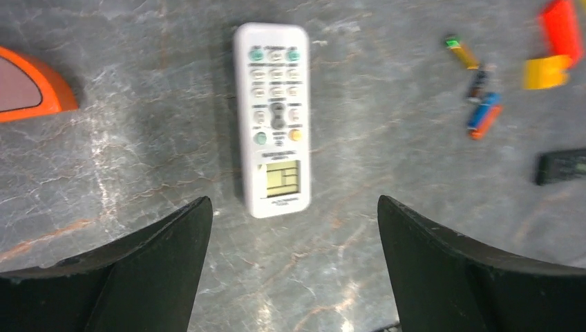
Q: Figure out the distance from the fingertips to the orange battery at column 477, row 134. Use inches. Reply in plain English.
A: Distance from the fingertips to the orange battery at column 477, row 134: 9.9 inches.
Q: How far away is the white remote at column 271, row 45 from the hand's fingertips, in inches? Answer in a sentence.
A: The distance from the fingertips to the white remote at column 271, row 45 is 4.2 inches.
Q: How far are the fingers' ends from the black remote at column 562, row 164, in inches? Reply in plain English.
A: Straight-line range from the fingertips to the black remote at column 562, row 164: 16.2 inches.
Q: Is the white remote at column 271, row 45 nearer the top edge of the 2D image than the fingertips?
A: Yes.
